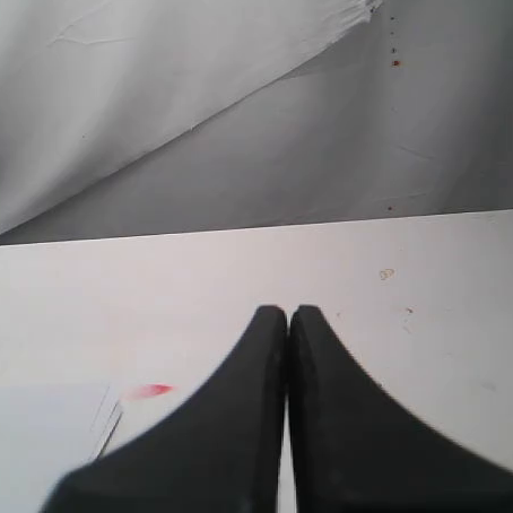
Along the approach direction, how far must the gripper still advance to reach the paper at column 10, row 446? Answer in a sentence.
The approach-axis offset between the TCP and the paper at column 10, row 446 is 21.2 centimeters.
In the wrist camera's image, what's the vertical gap between the paper at column 10, row 446 and the gripper's pointing direction? Answer in a sentence.
In the tool frame, the up-or-down offset from the tool line to the paper at column 10, row 446 is 21.2 centimeters down.
Does reaching the paper at column 10, row 446 mean moving the hand left or right? Answer in a sentence.
To bring the tool in line with the paper at column 10, row 446, nudge it left.
